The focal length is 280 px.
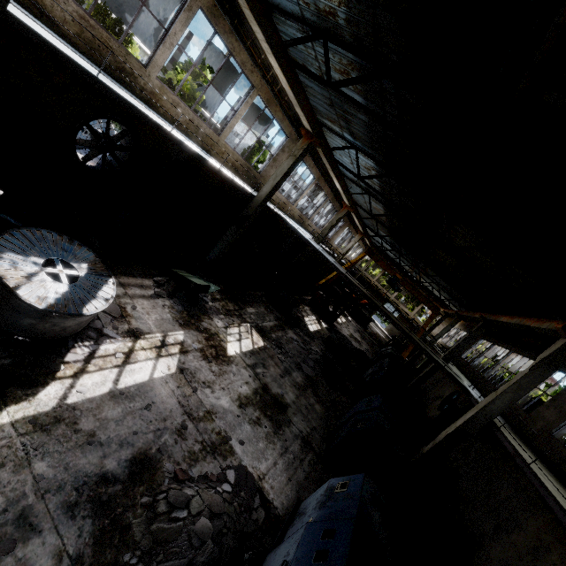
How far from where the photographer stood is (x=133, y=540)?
156 inches

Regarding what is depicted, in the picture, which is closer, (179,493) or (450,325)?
(179,493)

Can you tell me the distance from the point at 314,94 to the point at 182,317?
12258mm

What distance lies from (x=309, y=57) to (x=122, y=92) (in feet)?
23.9

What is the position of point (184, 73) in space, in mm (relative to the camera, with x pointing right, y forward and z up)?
(-8918, 25594, 18915)

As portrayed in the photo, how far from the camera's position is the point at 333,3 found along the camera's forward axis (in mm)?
7695

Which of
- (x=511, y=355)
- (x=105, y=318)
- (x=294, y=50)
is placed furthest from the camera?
(x=511, y=355)

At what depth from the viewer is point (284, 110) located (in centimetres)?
1447

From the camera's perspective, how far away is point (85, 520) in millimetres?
3773

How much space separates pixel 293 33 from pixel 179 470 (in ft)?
45.7

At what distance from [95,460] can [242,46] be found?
13.6 meters

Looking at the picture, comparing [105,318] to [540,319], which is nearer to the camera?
[105,318]

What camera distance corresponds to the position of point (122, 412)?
5262 mm

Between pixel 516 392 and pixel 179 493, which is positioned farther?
pixel 516 392

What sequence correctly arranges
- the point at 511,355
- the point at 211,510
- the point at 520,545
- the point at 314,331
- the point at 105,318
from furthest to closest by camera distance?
the point at 511,355, the point at 314,331, the point at 520,545, the point at 105,318, the point at 211,510

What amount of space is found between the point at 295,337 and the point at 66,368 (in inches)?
426

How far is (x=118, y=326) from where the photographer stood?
679 centimetres

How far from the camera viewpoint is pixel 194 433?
5.99 meters

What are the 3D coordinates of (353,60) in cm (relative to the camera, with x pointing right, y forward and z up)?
(229, 923, 726)

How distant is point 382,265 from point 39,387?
1149 inches

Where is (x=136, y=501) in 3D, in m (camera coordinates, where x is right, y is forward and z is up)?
(-2.24, 4.34, -3.35)

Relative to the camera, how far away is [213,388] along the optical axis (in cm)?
747

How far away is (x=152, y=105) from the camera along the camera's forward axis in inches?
403
